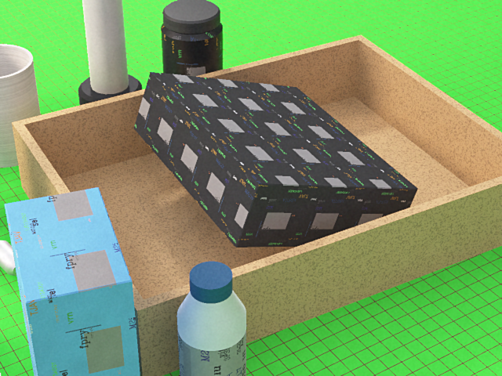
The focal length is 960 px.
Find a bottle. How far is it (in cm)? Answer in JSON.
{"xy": [212, 324], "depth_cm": 66.3}
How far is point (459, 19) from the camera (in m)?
1.282
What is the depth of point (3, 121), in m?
0.954
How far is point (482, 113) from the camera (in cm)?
108.1
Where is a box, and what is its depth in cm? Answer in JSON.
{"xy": [266, 160], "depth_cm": 80.2}
